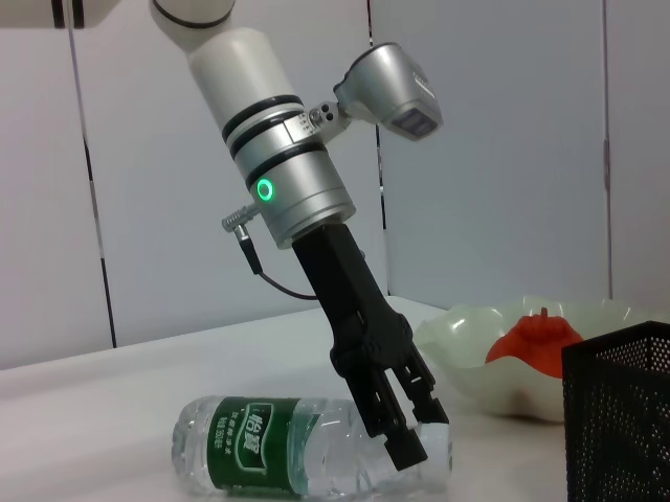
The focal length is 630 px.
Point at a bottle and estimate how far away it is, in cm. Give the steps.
Pixel: (236, 445)
Opposite edges: (173, 445), (450, 450)
Size in the image = sqrt((450 - 173)^2 + (450 - 445)^2) = 277 px
Actual size ≈ 17.5 cm
Distance from the camera = focal length * actual size / size in the image = 630 * 17.5 / 277 = 39.8 cm
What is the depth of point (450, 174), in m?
0.81
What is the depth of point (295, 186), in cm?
35.8
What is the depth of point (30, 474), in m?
0.47
